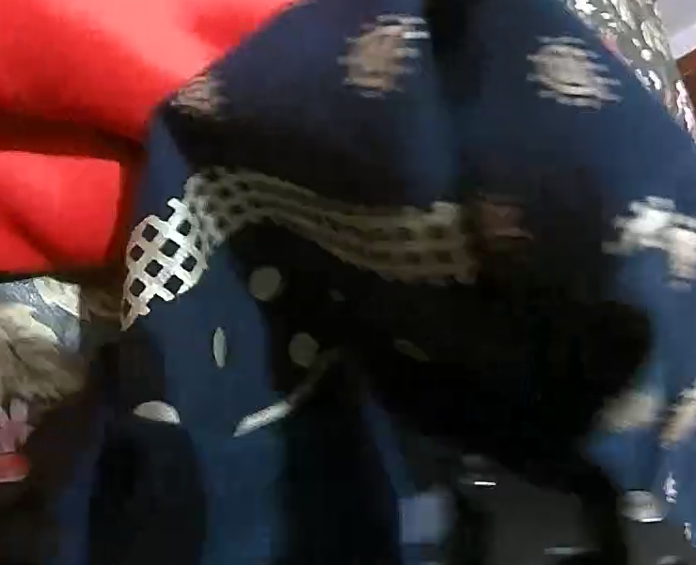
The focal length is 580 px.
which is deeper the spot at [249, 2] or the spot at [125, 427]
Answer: The spot at [249, 2].
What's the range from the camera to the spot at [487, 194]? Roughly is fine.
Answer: 7 cm.
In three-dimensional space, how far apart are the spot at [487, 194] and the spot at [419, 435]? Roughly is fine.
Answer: 4 cm.
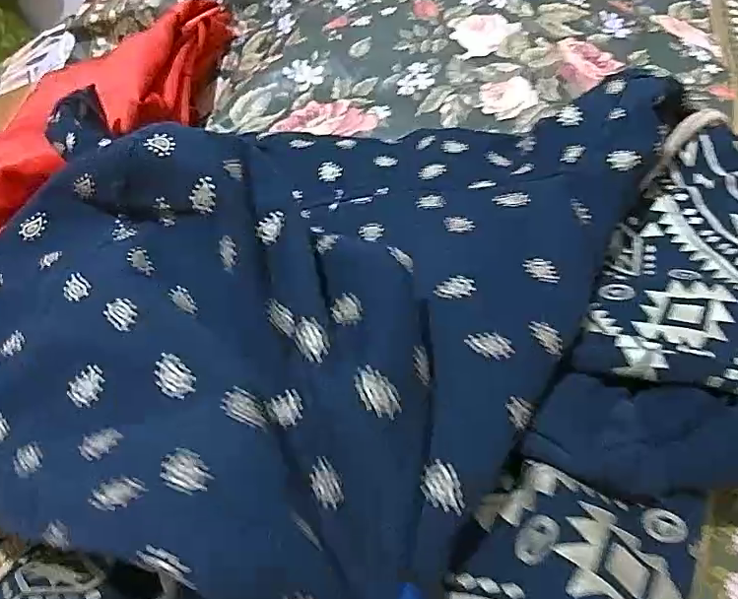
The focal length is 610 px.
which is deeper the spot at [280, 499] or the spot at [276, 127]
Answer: The spot at [276, 127].
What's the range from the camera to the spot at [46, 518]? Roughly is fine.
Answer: 12 cm.
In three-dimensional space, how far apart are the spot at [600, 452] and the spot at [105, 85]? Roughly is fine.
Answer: 50 cm.
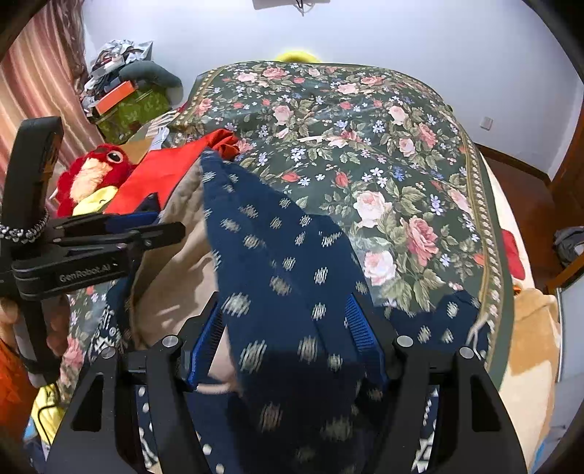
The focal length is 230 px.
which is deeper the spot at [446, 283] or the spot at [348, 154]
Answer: The spot at [348, 154].
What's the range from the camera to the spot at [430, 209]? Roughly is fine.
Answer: 23 cm.
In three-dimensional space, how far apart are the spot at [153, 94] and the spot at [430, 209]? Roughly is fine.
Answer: 178 cm.
